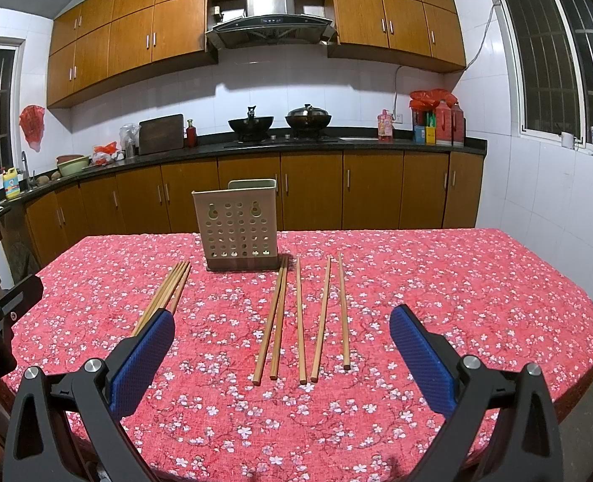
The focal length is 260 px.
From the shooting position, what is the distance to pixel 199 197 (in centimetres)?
38.0

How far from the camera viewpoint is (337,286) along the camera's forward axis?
0.39 m

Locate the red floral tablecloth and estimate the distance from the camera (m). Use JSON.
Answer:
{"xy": [451, 289], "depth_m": 0.361}

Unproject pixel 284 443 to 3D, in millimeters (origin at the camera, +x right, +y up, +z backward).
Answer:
(-7, -174, -172)

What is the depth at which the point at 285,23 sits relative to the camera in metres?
1.24

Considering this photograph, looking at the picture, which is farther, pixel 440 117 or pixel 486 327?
pixel 440 117

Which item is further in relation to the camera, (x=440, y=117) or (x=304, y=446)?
(x=440, y=117)

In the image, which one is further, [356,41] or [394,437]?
[356,41]

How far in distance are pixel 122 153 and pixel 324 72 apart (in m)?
1.85

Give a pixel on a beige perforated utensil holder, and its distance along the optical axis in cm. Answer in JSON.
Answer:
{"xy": [240, 229], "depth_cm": 41.4}

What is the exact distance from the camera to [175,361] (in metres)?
0.25

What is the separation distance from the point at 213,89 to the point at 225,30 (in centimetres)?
58.1

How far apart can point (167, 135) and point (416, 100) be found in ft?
6.92

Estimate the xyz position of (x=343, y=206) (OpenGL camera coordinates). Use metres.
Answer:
(0.304, 0.217, -1.632)

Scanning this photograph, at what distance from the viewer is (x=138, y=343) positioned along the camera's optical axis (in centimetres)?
7.7

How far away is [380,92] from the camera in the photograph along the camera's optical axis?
72.47 inches

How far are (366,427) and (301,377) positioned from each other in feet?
0.28

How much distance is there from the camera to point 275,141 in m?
1.60

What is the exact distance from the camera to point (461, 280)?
38.5 cm
